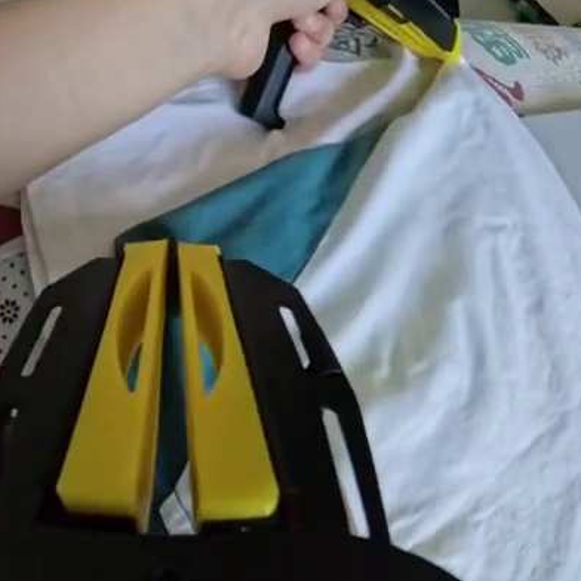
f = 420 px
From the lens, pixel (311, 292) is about 37.6 centimetres away.
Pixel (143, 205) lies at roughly 36.0 centimetres from the camera.
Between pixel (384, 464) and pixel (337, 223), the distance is 22.2 centimetres.
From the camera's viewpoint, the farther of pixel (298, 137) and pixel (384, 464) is pixel (298, 137).
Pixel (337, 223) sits 40.3 centimetres from the camera.
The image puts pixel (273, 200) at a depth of 39.0 centimetres.
